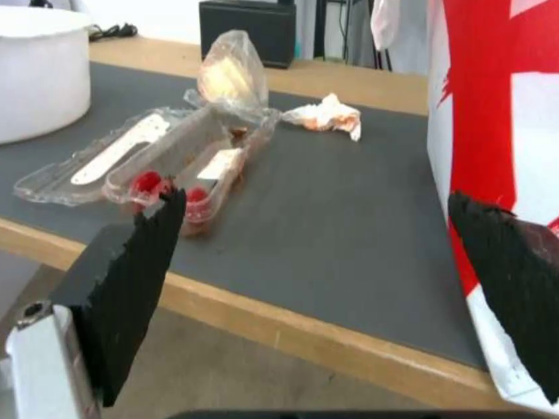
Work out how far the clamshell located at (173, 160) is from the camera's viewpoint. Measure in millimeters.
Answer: Roughly 344 mm.
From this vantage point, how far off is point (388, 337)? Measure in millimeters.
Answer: Roughly 211 mm.
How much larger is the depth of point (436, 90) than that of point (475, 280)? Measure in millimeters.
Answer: Roughly 40 mm.
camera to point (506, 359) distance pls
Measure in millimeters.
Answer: Roughly 175 mm.
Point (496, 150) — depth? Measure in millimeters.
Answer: Roughly 168 mm.
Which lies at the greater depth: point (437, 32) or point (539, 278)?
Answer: Point (437, 32).
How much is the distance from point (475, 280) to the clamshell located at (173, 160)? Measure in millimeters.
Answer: Roughly 285 mm.
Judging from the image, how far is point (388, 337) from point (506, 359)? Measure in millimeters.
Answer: Roughly 65 mm.
